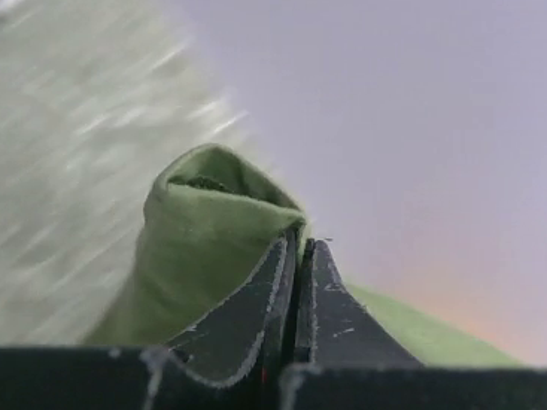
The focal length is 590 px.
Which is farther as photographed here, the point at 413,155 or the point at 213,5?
the point at 413,155

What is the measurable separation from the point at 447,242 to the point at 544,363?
0.305 metres

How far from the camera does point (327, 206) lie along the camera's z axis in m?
0.754

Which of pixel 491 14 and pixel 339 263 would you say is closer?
pixel 491 14

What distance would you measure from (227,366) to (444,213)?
0.650m

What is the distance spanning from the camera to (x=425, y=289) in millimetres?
822

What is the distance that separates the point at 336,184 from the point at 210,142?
183 millimetres

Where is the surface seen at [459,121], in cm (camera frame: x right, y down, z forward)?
(19.0, -8.5, 57.6)

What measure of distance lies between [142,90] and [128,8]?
0.074m

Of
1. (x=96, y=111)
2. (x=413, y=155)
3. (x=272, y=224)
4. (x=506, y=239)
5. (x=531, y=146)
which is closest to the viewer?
(x=272, y=224)

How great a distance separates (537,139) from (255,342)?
21.66 inches

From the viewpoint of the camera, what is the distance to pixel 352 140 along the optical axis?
25.57 inches

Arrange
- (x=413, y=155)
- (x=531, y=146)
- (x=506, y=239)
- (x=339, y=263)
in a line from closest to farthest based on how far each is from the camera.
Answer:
(x=531, y=146)
(x=413, y=155)
(x=506, y=239)
(x=339, y=263)

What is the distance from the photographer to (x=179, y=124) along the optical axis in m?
0.572

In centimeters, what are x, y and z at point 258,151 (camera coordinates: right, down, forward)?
(-1.6, -6.2, 67.2)

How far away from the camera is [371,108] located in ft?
1.981

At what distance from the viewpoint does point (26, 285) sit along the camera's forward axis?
43.6 cm

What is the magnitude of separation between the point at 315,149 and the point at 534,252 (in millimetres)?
294

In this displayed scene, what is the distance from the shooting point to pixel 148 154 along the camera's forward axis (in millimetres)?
538

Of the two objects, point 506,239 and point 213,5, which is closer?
point 213,5

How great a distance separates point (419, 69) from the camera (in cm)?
54.7

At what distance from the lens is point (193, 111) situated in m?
0.589

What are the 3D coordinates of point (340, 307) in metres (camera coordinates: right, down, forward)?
(0.011, 0.017, 0.097)
